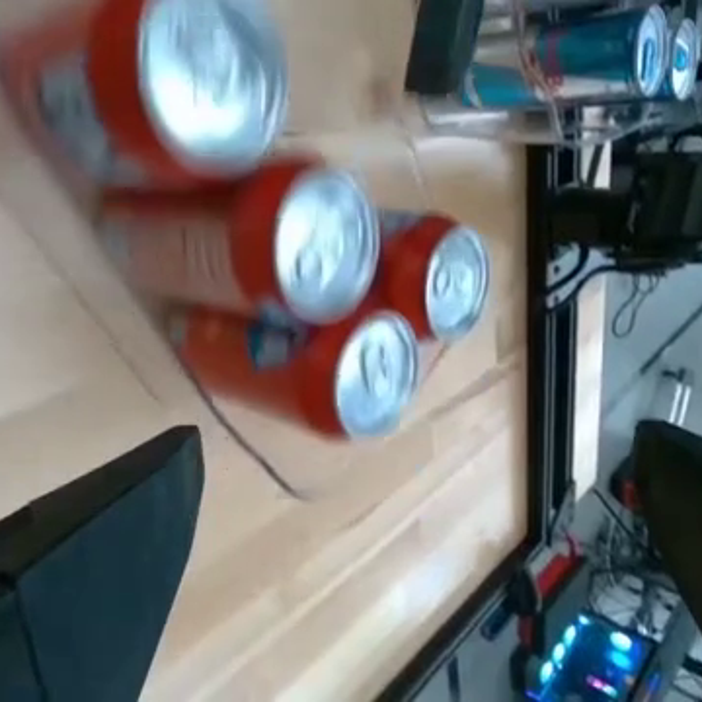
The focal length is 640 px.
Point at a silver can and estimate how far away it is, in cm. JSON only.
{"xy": [377, 367], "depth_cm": 27.2}
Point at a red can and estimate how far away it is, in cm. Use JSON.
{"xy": [433, 275], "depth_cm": 28.9}
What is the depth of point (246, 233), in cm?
23.8
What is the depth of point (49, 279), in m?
0.31
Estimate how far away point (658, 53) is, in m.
0.41
